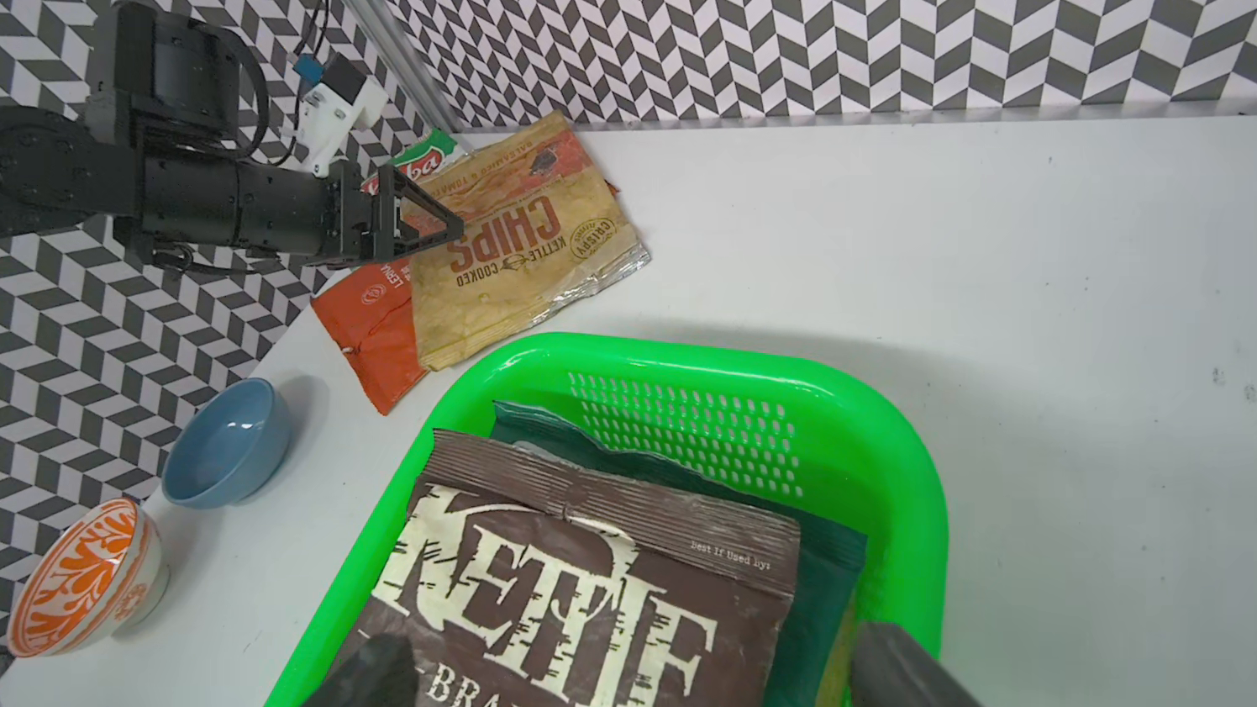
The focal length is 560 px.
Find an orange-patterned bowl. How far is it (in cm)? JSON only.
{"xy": [59, 602], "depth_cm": 47.7}
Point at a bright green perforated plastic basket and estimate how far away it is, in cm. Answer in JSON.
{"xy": [770, 423], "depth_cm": 27.7}
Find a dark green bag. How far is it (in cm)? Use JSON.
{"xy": [832, 546], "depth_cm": 24.7}
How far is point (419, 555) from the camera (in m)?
0.271
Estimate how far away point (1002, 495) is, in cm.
28.4
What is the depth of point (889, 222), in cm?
41.1
